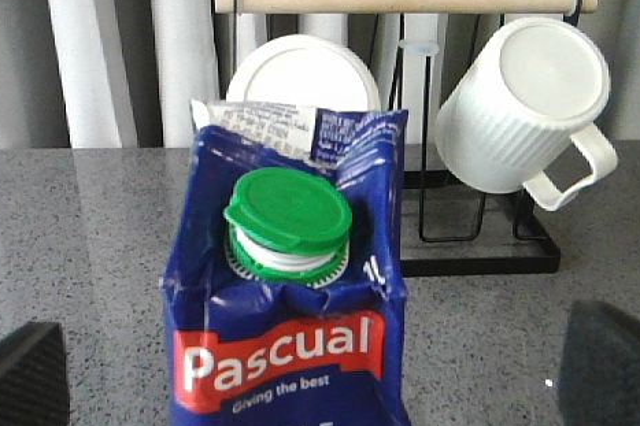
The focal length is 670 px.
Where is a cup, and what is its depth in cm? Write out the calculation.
Pixel: (529, 97)
Endpoints: (487, 193), (594, 45)
Span in the image = sqrt((594 - 487)**2 + (193 - 45)**2) = 183 px
Actual span ~ 11.5 cm
Distance = focal length * actual span / span in the image = 670 * 11.5 / 183 = 42.1 cm
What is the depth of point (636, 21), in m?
0.642
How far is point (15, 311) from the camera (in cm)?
41.9
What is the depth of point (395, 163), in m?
0.182
